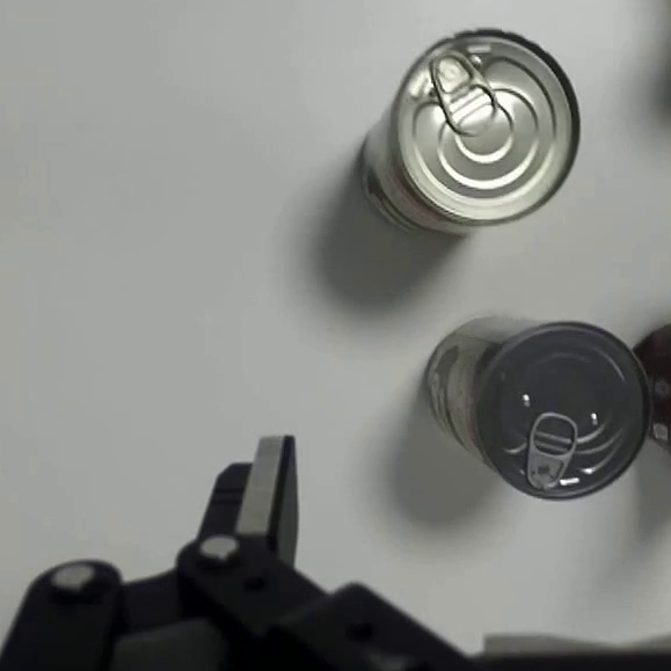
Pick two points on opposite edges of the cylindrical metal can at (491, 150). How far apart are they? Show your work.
Real size ≈ 7.3 cm
Edges: (397, 92), (556, 190)
Apparent size = √((556 - 397)² + (190 - 92)²) = 187 px
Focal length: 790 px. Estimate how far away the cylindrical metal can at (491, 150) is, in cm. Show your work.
Depth = focal length × real size / apparent size = 790 × 7.3 / 187 = 30.8 cm
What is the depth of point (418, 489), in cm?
42.7
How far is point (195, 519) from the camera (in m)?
0.415
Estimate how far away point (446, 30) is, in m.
0.404
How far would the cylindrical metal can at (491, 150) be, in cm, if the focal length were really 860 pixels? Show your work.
Depth = focal length × real size / apparent size = 860 × 7.3 / 187 = 33.6 cm
